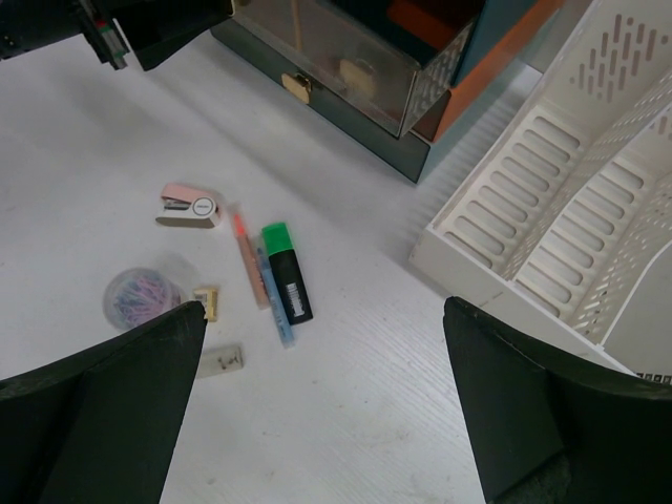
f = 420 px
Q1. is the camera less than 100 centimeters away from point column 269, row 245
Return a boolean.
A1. True

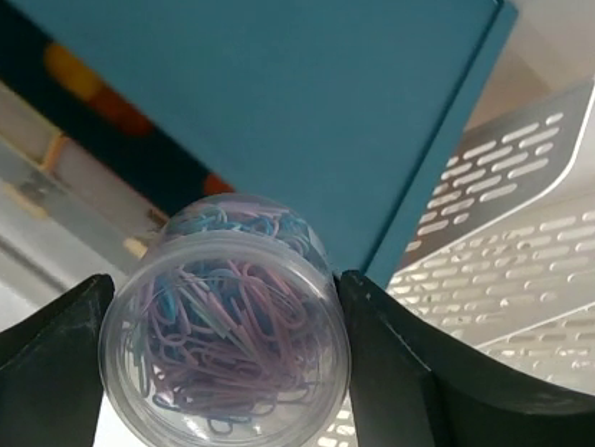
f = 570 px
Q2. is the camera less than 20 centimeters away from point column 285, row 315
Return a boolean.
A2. True

